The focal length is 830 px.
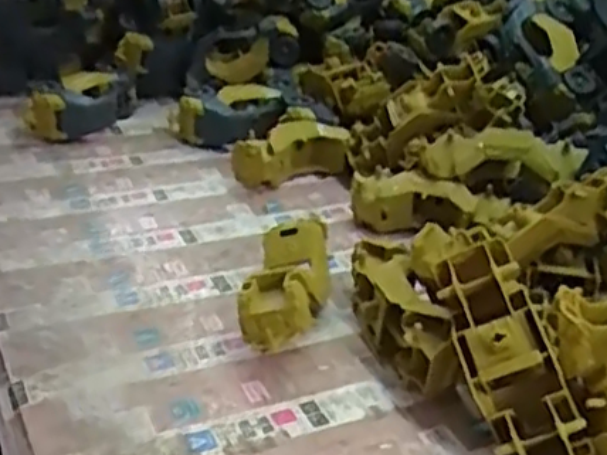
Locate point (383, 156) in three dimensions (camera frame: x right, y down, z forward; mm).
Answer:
(88, -78, 914)

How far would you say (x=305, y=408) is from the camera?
23.52 inches

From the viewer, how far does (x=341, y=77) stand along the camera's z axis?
1.02 meters

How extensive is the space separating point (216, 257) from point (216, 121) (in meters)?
0.29

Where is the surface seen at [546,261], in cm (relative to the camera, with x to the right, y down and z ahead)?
(20.3, 2.9, 69.7)

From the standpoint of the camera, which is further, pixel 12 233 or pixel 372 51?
pixel 372 51

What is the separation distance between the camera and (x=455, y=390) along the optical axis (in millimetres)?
616

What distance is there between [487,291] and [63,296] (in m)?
0.36

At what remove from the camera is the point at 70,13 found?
3.799 ft

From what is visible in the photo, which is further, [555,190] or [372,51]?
[372,51]

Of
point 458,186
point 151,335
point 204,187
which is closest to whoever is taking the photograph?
point 151,335

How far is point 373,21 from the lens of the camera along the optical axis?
3.816 ft

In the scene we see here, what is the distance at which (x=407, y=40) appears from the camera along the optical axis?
109.2cm

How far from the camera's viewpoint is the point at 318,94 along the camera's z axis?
1.06m

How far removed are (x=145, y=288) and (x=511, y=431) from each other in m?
0.36

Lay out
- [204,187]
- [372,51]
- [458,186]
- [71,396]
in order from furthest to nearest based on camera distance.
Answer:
[372,51]
[204,187]
[458,186]
[71,396]

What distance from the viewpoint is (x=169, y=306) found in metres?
0.71

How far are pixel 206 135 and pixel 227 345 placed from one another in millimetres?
442

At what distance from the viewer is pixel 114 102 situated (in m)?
1.08

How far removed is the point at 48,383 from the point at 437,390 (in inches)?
11.21

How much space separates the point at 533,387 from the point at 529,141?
0.34m

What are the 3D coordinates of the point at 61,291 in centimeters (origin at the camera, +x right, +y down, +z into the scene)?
(-21.0, 5.6, 72.0)

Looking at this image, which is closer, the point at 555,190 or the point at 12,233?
the point at 555,190
